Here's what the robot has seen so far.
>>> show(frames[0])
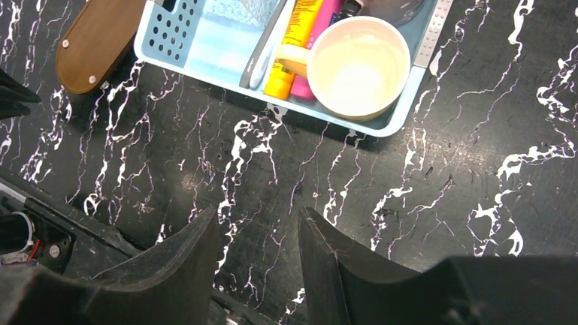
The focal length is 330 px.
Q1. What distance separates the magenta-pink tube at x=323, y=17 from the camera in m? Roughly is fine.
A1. Somewhere near 0.34 metres.

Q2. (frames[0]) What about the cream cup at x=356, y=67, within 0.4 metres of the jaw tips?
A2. yes

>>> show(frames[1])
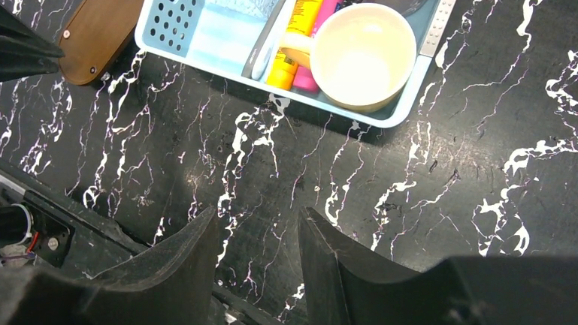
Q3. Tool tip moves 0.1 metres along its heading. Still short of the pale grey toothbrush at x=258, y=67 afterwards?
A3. yes

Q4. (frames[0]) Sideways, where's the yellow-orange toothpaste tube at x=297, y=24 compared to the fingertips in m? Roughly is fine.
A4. Something like 0.05 metres right.

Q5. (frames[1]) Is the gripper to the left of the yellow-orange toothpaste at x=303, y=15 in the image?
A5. yes

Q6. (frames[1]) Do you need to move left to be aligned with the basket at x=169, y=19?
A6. yes

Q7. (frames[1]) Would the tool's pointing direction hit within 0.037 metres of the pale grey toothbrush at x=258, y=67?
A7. no

